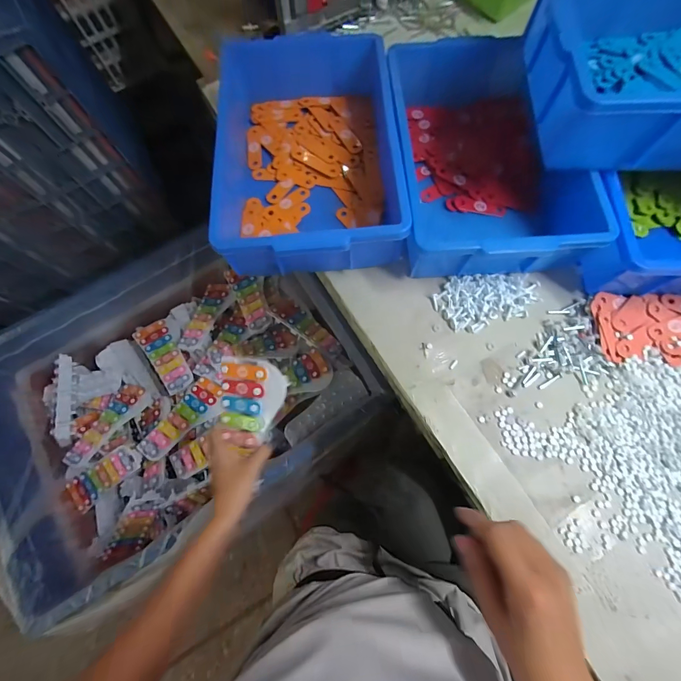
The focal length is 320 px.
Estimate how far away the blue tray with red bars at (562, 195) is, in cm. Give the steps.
Edge pixels: (507, 37), (507, 272)
Physical size ≈ 33.8 cm
Size in pixels = 272 - 37 = 235 px
Depth = focal length * physical size / size in pixels = 320 * 33.8 / 235 = 46.0 cm
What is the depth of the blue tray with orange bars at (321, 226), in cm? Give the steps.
Edge pixels: (309, 33), (309, 271)
Physical size ≈ 34.7 cm
Size in pixels = 271 - 33 = 238 px
Depth = focal length * physical size / size in pixels = 320 * 34.7 / 238 = 46.7 cm
